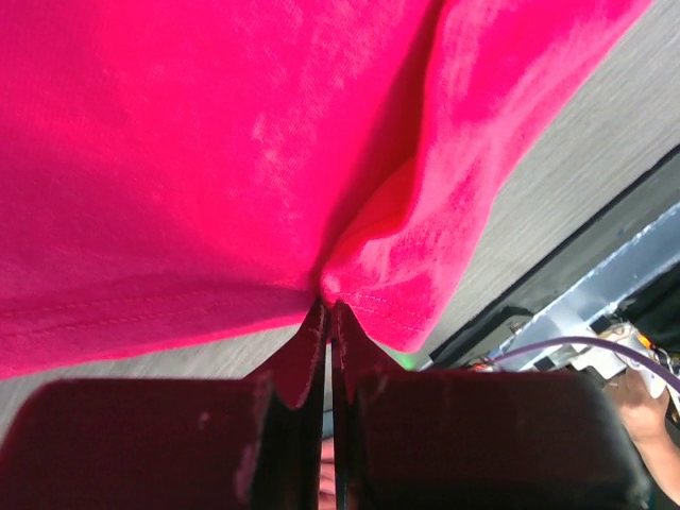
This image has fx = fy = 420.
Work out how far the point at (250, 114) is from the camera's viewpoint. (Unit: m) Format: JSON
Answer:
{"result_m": 0.080}
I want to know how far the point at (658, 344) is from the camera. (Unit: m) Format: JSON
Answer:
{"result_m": 0.824}
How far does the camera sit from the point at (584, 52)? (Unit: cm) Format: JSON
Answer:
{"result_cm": 10.4}
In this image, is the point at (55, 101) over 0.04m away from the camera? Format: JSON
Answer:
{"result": true}
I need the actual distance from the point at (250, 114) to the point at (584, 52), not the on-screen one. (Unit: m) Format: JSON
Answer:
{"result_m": 0.086}
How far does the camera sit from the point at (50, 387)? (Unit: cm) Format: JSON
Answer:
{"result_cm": 3.4}
